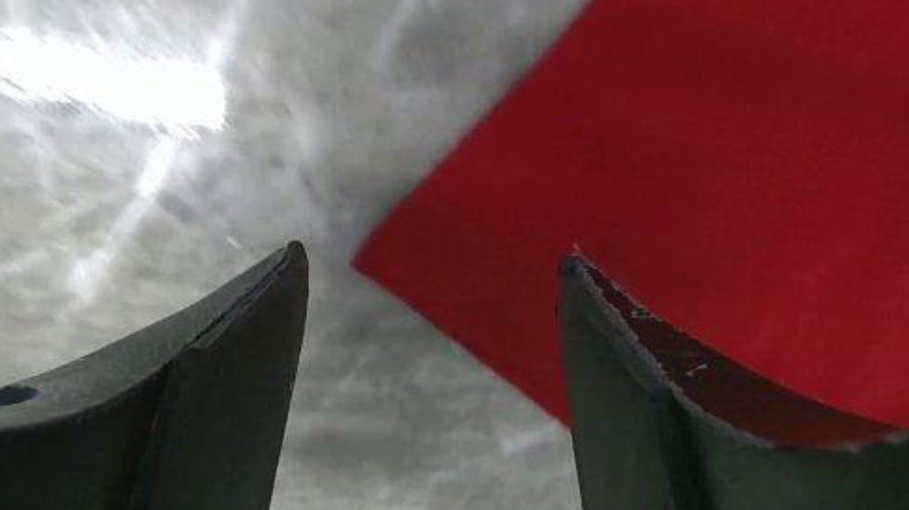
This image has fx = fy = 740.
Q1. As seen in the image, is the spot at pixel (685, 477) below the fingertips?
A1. Yes.

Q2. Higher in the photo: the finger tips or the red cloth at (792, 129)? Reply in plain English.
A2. The red cloth at (792, 129) is higher in the photo.

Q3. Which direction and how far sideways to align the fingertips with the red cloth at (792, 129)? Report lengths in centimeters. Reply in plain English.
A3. The sideways correction needed to align the end effector with the red cloth at (792, 129) is 8.6 cm to the right.

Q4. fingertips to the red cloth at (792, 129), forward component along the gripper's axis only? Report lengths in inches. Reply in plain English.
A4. Only counting the approach direction, the red cloth at (792, 129) is forward of the fingertip plane by 1.6 in.

